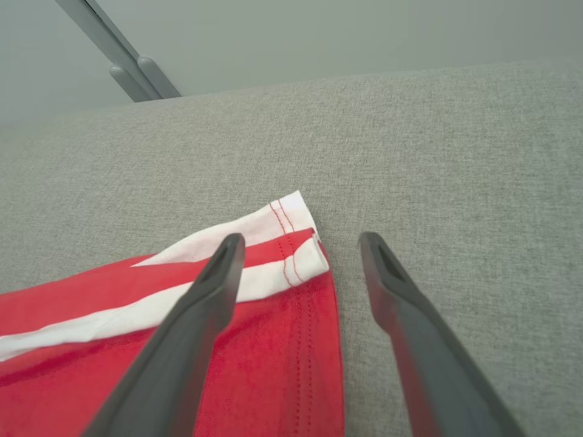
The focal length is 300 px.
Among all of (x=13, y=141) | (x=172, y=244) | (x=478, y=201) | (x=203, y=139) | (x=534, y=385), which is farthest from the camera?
(x=13, y=141)

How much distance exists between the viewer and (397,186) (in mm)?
149

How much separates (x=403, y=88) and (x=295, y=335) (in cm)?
15.6

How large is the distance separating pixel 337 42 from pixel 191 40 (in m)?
0.252

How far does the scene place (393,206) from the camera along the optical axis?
0.145 meters

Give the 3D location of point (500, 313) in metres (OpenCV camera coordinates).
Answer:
(0.081, 0.037, 0.115)

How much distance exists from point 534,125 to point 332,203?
110 millimetres

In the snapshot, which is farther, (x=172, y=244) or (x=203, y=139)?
(x=203, y=139)

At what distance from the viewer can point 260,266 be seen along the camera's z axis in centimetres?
14.5

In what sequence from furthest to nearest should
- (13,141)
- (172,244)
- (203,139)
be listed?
(13,141) > (203,139) > (172,244)

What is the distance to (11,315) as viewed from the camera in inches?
6.38

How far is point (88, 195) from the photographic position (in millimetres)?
195

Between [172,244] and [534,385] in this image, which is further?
[172,244]

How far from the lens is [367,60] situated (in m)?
0.455

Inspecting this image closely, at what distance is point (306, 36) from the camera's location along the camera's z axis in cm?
45.0

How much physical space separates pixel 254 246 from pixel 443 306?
3.51 inches

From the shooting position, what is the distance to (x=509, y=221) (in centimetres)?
13.0

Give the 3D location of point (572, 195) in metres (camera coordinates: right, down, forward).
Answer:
(0.125, -0.010, 0.130)

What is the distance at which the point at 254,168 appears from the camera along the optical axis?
17.5cm

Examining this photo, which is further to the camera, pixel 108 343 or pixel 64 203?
pixel 64 203

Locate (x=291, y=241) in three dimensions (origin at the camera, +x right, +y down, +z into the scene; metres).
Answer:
(0.000, 0.011, 0.148)

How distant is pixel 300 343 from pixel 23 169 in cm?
25.2

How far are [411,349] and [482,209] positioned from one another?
0.320ft
